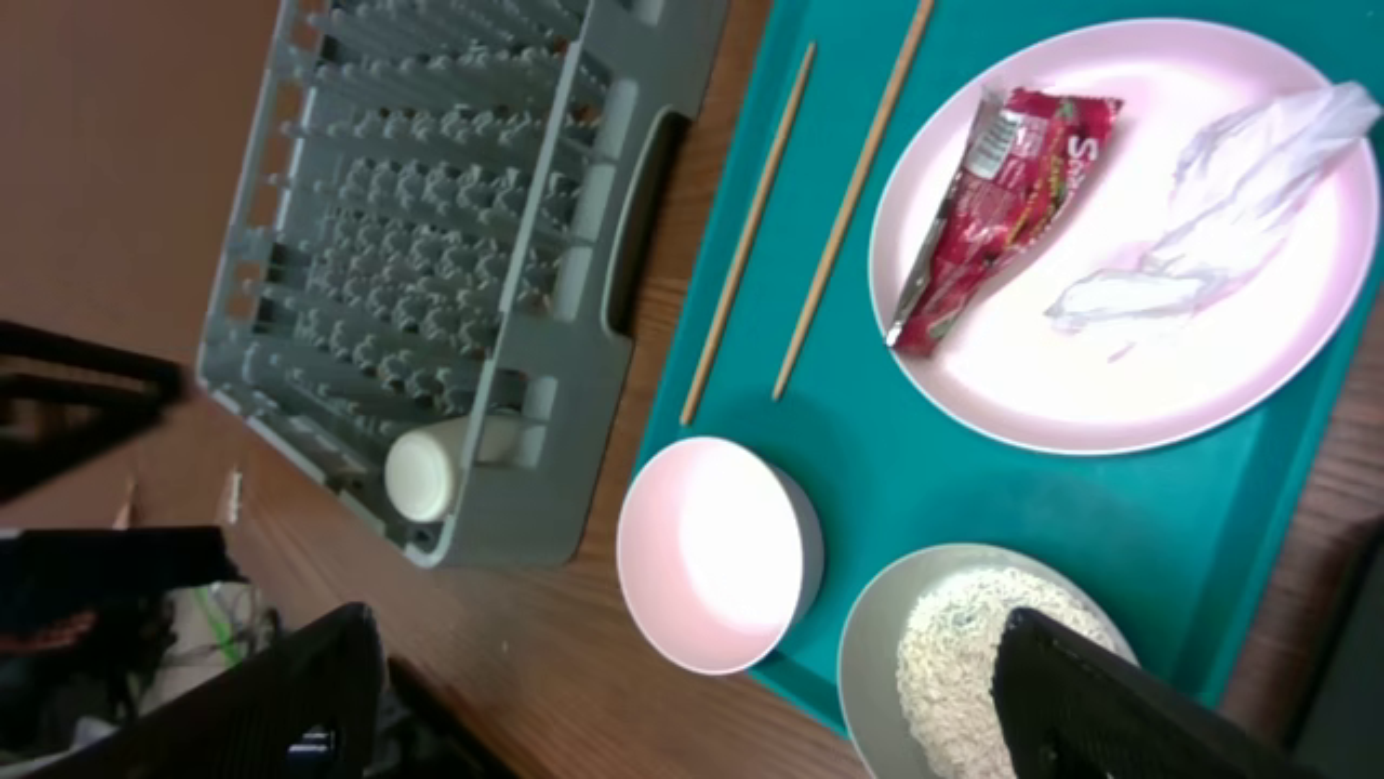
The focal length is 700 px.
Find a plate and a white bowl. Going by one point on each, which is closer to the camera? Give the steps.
Plate: pixel (1021, 379), depth ≈ 31.6 cm
White bowl: pixel (719, 539), depth ≈ 38.8 cm
Depths: 31.6 < 38.8
Answer: plate
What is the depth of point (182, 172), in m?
0.752
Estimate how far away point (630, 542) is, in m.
0.398
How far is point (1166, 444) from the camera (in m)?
0.283
